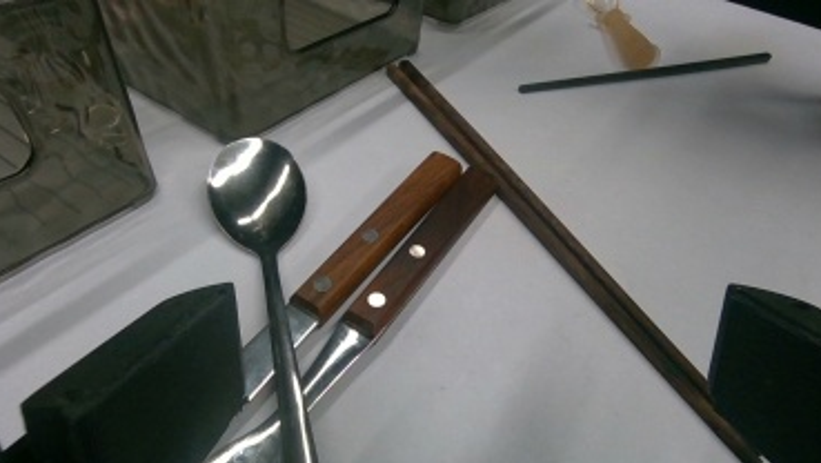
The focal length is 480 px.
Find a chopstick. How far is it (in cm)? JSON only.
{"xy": [637, 326], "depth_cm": 17.5}
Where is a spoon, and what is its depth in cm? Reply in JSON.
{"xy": [256, 179], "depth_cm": 18.5}
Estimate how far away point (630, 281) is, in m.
0.19
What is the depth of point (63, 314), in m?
0.15
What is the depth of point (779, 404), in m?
0.07
